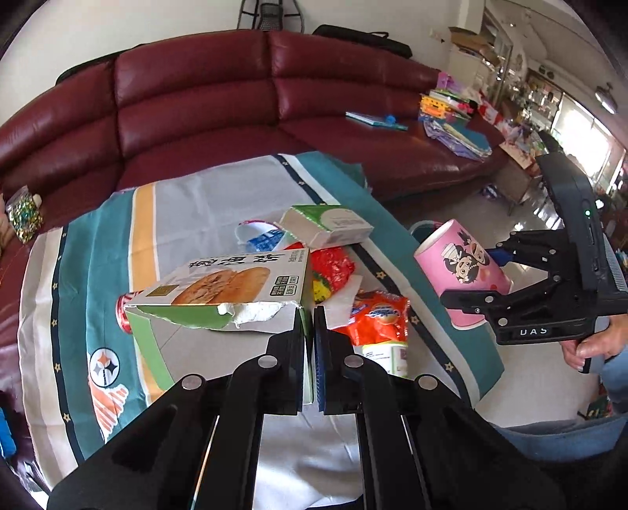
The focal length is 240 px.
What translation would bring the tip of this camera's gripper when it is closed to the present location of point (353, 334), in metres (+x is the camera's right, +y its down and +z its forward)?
(0.050, 0.053, 0.121)

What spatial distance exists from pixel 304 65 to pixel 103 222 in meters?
1.11

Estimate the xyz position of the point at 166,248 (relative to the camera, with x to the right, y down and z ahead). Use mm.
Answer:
(-245, -11, 368)

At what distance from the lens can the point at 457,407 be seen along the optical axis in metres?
0.05

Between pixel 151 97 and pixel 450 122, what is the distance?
1.58 meters

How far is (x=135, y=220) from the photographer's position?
1.320ft

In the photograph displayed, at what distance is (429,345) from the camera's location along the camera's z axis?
30.3 centimetres

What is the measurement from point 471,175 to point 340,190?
1.11m

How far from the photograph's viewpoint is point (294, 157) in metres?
0.59

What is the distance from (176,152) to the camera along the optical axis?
0.72m

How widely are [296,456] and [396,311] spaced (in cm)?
20.1

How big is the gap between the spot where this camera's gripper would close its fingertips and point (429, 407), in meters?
0.09

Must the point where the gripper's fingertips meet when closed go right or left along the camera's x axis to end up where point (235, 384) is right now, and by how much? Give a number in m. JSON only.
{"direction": "left", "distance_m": 0.021}

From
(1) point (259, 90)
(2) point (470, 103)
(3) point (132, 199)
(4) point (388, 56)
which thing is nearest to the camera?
(3) point (132, 199)

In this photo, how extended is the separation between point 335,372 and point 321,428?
220 millimetres

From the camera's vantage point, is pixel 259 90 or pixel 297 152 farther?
pixel 259 90

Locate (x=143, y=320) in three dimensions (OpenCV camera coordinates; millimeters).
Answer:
(-85, 34, 101)

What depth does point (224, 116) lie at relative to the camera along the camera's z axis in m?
0.86

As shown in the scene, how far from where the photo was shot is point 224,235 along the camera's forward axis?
399mm

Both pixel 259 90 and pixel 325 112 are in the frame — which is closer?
pixel 259 90

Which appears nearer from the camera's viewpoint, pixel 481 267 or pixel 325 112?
pixel 481 267

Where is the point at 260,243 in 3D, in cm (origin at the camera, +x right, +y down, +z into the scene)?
(-6.3, -1.4, 31.6)

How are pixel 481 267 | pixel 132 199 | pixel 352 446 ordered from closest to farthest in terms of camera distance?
pixel 481 267 < pixel 352 446 < pixel 132 199

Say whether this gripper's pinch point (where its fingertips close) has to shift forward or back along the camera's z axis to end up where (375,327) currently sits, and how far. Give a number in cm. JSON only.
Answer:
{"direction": "forward", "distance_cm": 11.6}

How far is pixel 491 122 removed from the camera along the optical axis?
139.3 cm

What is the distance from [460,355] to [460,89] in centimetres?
194.0

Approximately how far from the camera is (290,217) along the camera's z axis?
0.32m
